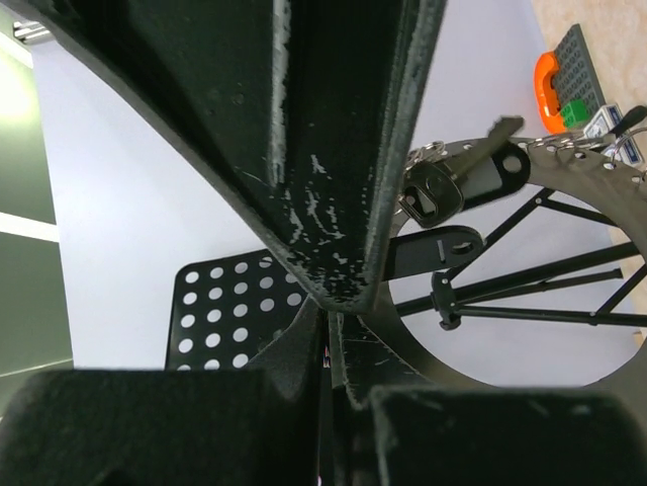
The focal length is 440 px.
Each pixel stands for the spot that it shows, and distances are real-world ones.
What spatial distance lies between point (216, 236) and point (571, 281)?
571 mm

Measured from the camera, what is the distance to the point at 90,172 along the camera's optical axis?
2.707 feet

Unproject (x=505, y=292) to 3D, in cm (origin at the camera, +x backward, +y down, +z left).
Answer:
(-55.0, 6.2, -23.2)

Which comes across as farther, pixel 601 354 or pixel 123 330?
pixel 123 330

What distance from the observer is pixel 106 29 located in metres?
0.072

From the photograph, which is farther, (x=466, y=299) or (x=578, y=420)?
(x=466, y=299)

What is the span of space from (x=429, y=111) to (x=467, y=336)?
385 mm

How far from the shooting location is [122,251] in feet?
2.608

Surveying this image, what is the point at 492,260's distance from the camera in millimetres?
710

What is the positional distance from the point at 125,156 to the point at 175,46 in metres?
0.832

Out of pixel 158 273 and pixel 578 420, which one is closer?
pixel 578 420

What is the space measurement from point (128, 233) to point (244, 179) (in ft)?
2.589

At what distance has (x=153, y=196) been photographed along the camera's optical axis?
0.802m

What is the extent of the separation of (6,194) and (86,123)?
4.744 ft

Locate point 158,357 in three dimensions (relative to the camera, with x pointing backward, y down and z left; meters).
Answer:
(-0.753, 0.197, 0.284)

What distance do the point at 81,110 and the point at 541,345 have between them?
92.7cm

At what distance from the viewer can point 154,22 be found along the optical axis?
0.072 meters

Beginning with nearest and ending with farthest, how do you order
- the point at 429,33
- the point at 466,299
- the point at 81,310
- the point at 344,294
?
the point at 429,33 < the point at 344,294 < the point at 466,299 < the point at 81,310

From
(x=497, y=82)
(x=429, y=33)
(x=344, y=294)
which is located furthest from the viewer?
(x=497, y=82)

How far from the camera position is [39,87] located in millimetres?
861

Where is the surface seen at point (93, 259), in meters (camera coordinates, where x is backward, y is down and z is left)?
(-0.802, 0.030, 0.421)

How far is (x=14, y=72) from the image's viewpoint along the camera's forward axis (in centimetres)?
212.3

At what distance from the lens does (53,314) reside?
195.9 cm
